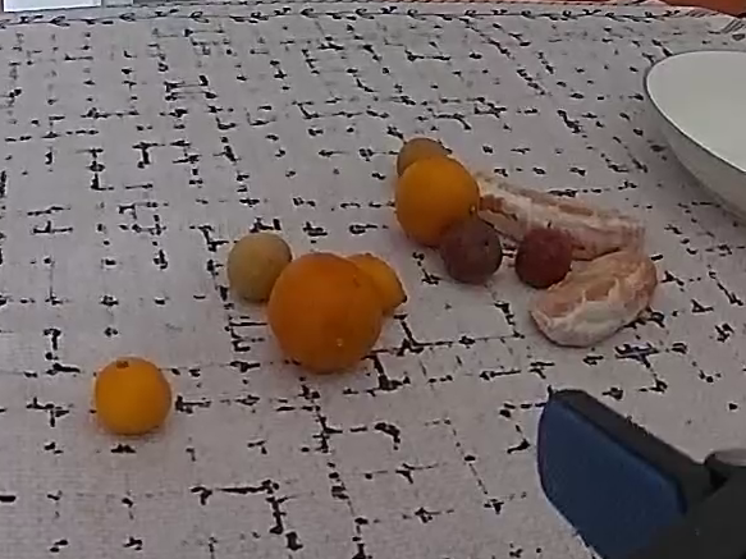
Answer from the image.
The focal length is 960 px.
**Question:** Picture a shutter sliding up over the image from the bottom. Which gets covered first: the greenish round fruit seen at (x=259, y=267) or the small tangerine seen at (x=133, y=397)?
**Answer:** The small tangerine.

**Question:** Which of the small tangerine seen at (x=133, y=397) or the greenish round fruit seen at (x=259, y=267) has the larger y coordinate if y increases upward in the image?
**Answer:** The greenish round fruit.

**Question:** If you were aiming the camera, would you swing it left or right to put the small tangerine seen at (x=133, y=397) dead centre?
**Answer:** Left.

**Question:** With a horizontal ruler's zero at the left edge of the photo, which has the smaller reading, the small tangerine seen at (x=133, y=397) or the greenish round fruit seen at (x=259, y=267)?
**Answer:** The small tangerine.

